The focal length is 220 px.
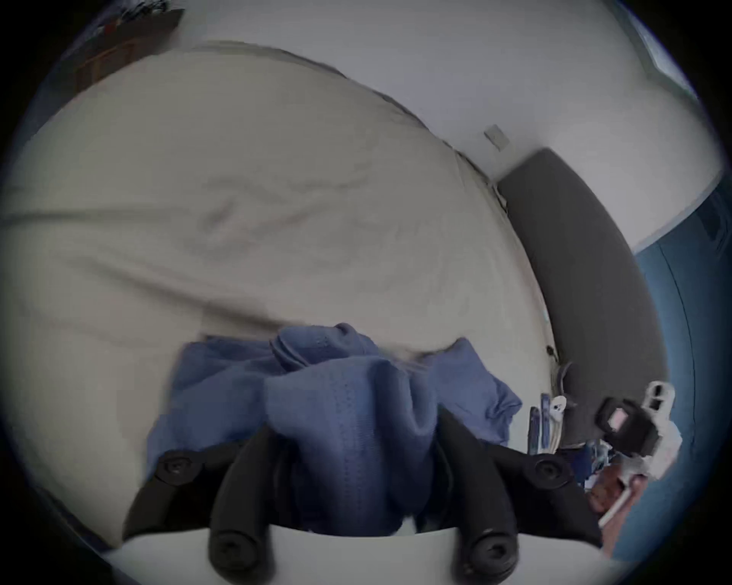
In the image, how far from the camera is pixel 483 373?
0.866 feet

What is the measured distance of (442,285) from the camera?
332 mm

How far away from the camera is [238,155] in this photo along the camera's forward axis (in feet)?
0.73

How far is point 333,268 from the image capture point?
232 mm

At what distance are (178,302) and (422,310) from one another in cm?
27.1

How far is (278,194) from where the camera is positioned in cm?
23.3

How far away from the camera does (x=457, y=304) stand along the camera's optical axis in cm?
33.3

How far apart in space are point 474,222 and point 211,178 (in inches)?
24.63

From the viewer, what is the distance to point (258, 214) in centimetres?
20.6

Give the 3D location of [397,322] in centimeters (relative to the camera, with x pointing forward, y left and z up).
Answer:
(24.9, -3.6, -3.4)

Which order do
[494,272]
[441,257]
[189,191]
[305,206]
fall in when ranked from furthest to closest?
[494,272] → [441,257] → [305,206] → [189,191]

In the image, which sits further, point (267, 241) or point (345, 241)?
point (345, 241)

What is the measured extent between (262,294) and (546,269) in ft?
3.59

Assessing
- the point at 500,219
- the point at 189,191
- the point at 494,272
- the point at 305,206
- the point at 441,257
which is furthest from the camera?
the point at 500,219

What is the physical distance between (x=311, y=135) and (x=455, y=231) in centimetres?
36.4

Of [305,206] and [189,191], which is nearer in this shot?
[189,191]

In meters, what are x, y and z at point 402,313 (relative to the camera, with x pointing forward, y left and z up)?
(0.259, -0.043, -0.024)

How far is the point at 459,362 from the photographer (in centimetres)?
25.8

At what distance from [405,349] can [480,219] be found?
1.918 ft

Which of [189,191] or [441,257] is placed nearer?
[189,191]

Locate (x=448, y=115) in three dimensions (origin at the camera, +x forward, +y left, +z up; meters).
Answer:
(0.856, -0.439, 0.956)

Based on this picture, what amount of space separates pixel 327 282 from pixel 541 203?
4.103 ft

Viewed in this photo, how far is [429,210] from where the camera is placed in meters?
0.42
